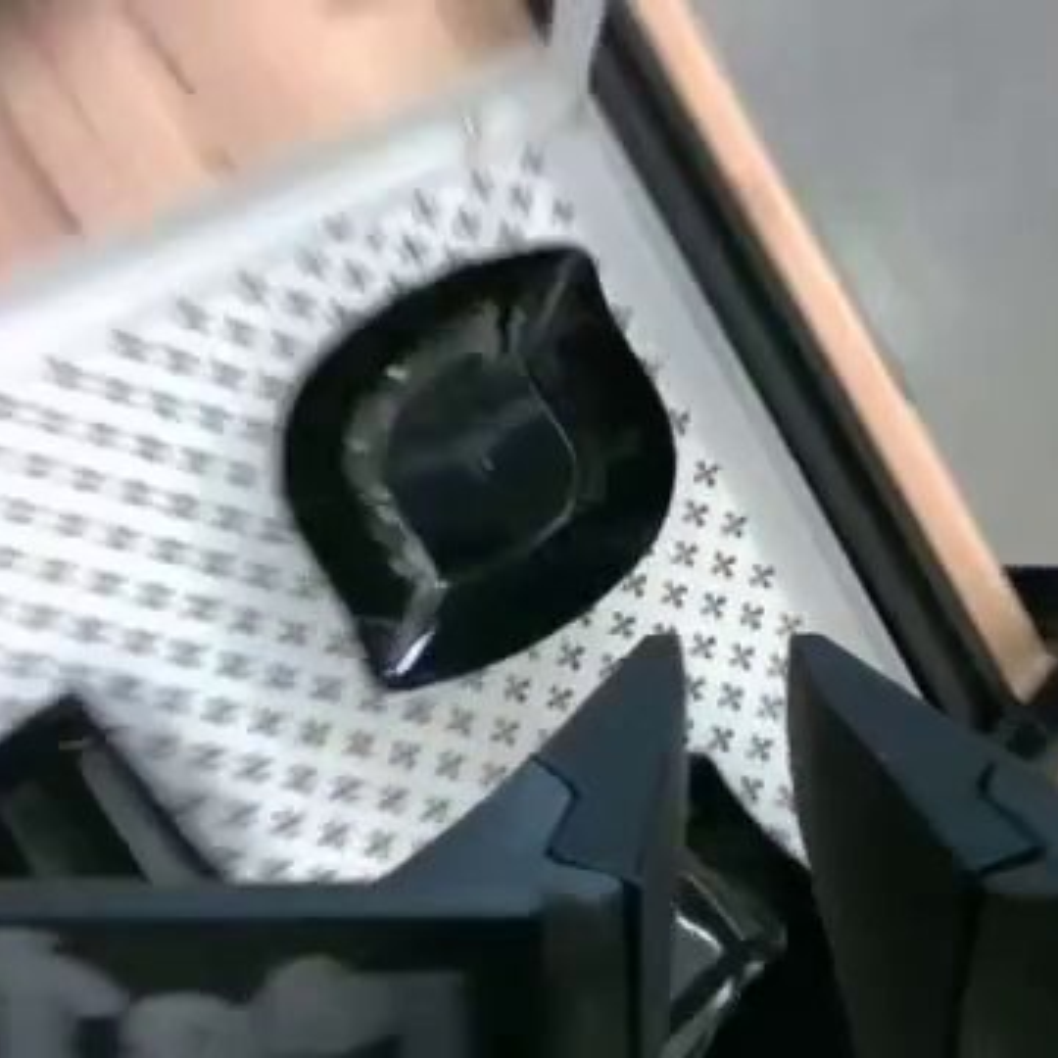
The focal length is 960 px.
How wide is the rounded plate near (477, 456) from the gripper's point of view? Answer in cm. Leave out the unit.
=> 8.8
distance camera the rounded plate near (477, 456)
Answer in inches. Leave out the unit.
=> 8.8
